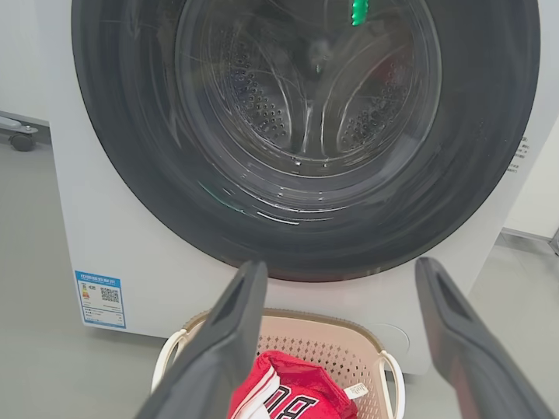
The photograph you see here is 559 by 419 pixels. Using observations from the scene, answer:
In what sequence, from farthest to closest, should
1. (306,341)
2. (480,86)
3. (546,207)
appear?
(546,207), (306,341), (480,86)

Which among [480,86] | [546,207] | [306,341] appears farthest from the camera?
[546,207]

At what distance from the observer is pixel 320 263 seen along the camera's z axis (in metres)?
0.471

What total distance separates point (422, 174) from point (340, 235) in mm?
123

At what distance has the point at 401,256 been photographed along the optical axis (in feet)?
1.452

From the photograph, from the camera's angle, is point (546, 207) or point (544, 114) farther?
point (546, 207)

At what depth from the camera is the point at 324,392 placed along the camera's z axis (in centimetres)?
49.4

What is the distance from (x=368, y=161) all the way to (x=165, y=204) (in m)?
0.241

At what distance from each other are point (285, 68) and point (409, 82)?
13.8cm

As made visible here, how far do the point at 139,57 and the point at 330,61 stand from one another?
195 millimetres

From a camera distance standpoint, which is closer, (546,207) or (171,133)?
(171,133)

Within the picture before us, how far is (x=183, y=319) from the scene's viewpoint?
59.4 cm

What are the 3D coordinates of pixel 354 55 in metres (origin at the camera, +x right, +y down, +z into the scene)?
(0.083, -0.169, 0.418)

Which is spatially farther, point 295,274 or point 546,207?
point 546,207

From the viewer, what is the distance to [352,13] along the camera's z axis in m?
0.394

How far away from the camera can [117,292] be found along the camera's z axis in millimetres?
589

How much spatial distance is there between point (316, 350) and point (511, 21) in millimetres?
472

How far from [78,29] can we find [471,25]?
1.208ft

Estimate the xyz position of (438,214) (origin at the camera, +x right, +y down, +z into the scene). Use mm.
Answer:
(183, 6, 415)

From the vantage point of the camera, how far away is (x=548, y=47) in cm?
36.1

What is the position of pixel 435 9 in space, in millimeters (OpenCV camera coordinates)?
(153, -196, 360)

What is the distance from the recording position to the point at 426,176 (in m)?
0.424

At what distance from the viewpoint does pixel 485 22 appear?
1.123ft
